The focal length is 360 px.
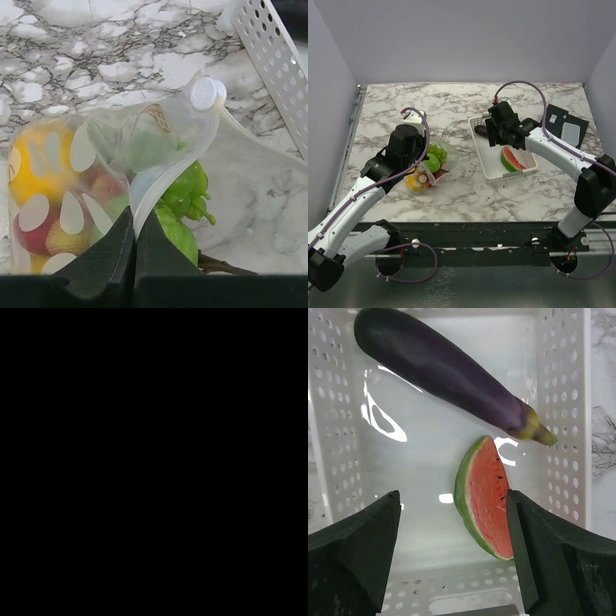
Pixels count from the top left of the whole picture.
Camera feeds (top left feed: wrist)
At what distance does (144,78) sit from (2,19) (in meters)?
0.161

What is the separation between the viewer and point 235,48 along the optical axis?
40.2 cm

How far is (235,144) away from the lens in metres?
0.374

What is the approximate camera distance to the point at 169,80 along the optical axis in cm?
38.6

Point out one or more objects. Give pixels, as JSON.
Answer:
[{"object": "zip-top bag", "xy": [136, 141]}]

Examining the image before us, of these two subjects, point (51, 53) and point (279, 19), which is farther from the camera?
point (51, 53)

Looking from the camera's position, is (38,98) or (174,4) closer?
(38,98)

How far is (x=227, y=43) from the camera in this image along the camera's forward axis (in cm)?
40.3

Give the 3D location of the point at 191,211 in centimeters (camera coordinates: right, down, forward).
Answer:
(2.5, 3.8, 23.6)

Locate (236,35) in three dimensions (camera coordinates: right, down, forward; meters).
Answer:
(0.092, -0.132, 0.406)

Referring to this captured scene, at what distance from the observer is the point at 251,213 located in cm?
36.5

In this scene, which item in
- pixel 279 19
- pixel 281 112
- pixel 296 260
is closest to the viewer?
pixel 279 19

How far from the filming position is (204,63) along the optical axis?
39.5 cm

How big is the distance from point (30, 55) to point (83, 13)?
0.240ft

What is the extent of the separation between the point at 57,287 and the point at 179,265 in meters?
0.051

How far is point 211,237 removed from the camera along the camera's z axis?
0.356 meters

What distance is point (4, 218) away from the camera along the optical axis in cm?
34.0
